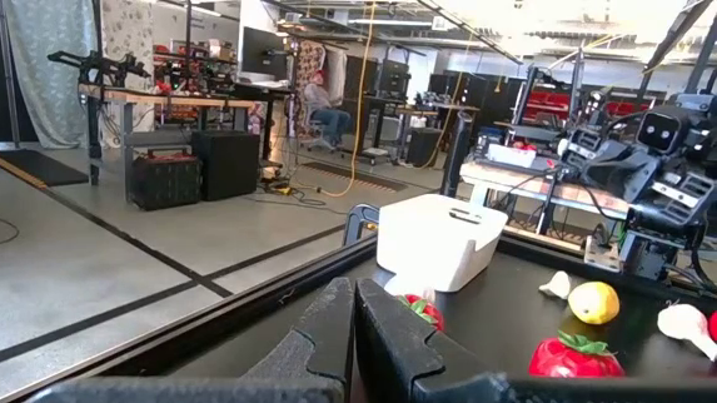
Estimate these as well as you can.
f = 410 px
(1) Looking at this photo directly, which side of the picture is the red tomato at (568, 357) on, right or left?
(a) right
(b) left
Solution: (a)
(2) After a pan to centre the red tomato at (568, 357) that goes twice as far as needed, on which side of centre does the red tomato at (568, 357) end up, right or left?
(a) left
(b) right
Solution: (a)
